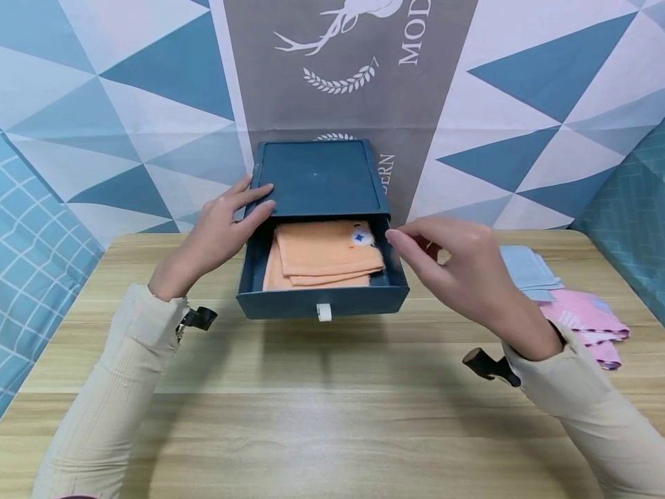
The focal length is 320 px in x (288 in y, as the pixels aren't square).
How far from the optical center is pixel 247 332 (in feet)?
1.71

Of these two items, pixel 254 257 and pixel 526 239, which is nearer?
pixel 254 257

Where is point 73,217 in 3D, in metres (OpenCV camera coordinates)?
(-0.502, -0.068, 0.592)

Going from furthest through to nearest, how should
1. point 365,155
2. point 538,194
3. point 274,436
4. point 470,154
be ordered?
point 538,194 > point 470,154 > point 365,155 > point 274,436

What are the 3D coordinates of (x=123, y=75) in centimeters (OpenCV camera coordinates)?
(-28.3, -26.2, 42.0)

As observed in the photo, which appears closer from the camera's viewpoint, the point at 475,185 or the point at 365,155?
the point at 365,155

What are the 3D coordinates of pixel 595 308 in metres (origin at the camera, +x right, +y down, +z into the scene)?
(0.430, 0.108, 0.557)

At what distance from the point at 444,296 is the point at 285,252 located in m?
0.21

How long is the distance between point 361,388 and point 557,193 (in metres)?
0.54

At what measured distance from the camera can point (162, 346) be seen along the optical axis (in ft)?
1.06

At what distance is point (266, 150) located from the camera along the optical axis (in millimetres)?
510

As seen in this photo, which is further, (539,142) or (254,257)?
(539,142)

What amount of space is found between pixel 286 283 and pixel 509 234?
50.5 cm

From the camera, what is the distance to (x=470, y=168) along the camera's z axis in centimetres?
58.8

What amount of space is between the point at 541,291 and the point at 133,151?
2.421 ft

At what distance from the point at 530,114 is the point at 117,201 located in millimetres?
726

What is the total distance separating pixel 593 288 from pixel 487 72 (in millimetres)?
440

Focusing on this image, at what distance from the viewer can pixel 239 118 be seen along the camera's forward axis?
485 millimetres

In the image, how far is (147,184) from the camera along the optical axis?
569mm

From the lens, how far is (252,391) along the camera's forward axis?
1.497 ft

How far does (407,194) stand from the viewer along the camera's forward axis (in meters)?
0.63

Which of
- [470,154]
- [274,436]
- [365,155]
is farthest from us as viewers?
[470,154]

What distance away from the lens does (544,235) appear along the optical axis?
26.75 inches
